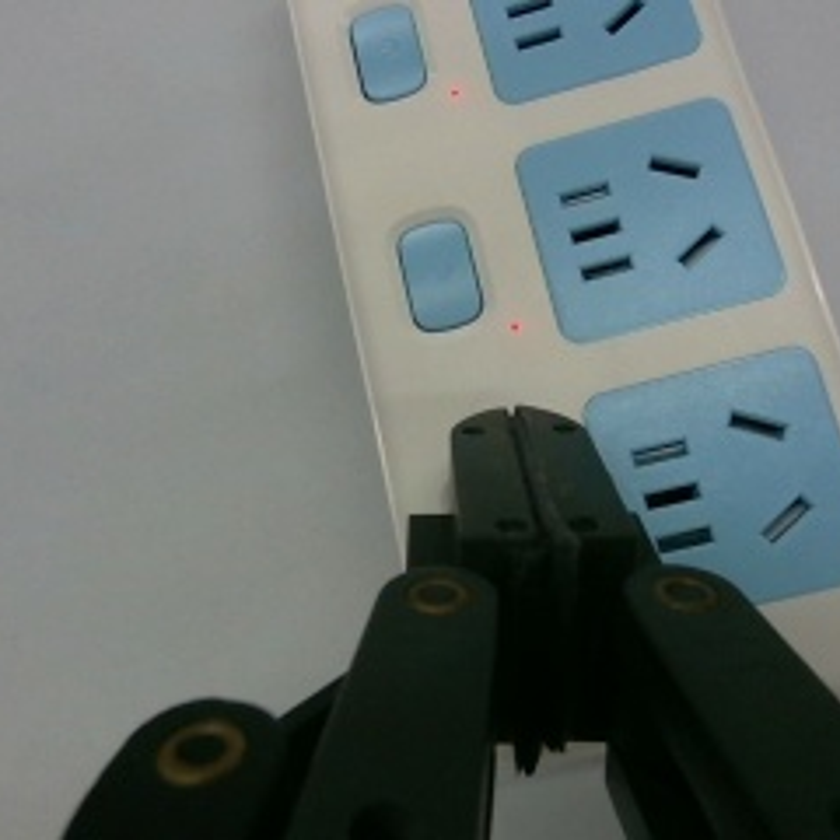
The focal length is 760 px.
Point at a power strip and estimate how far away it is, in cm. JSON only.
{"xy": [621, 299], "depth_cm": 11.5}
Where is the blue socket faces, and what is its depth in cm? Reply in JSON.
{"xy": [729, 474], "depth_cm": 10.7}
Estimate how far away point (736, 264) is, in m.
0.113
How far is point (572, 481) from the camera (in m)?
0.083
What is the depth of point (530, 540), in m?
0.075
